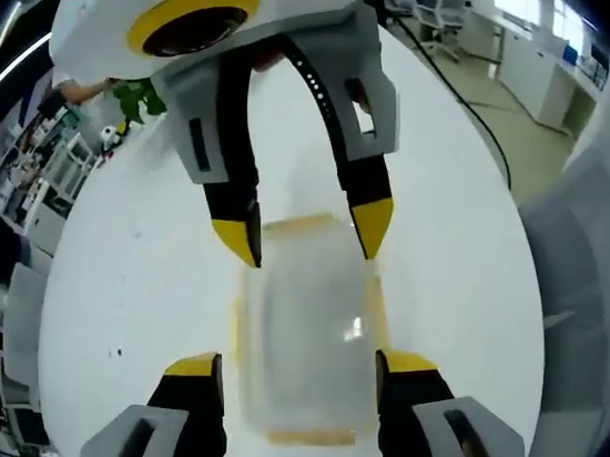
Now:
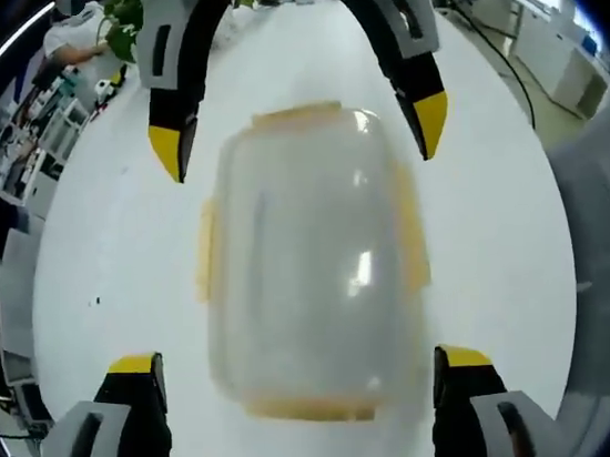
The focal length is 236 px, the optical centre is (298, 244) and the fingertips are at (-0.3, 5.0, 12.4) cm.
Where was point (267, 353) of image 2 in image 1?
[284, 399]
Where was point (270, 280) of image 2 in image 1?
[282, 348]
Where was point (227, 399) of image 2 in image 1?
[253, 433]
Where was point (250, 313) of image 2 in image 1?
[268, 372]
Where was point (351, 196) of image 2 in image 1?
[341, 281]
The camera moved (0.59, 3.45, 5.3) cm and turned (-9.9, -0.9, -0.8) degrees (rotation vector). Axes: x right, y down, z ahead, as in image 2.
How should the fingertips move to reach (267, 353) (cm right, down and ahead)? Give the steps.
Match in image 1: (284, 399)
Lens distortion: too large to triangulate
Estimated depth: about 17.1 cm
Right of the camera: about -2.4 cm
Down from the camera: about 8.6 cm
Offset = (right, down, depth) - fingertips = (-2.4, 8.6, 17.1) - (-0.3, 5.0, 12.4) = (-2.1, 3.6, 4.7) cm
Between the fingers? no
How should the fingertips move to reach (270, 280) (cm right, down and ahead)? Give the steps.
Match in image 1: (282, 348)
Lens distortion: too large to triangulate
Estimated depth: about 18.6 cm
Right of the camera = (x - centre x) * depth / focal length = (270 - 298) * 18.6 / 236 = -2.2 cm
Down from the camera = (y - centre y) * depth / focal length = (280 - 244) * 18.6 / 236 = 2.8 cm
Offset = (right, down, depth) - fingertips = (-2.2, 2.8, 18.6) - (-0.3, 5.0, 12.4) = (-1.9, -2.2, 6.2) cm
Between the fingers? no
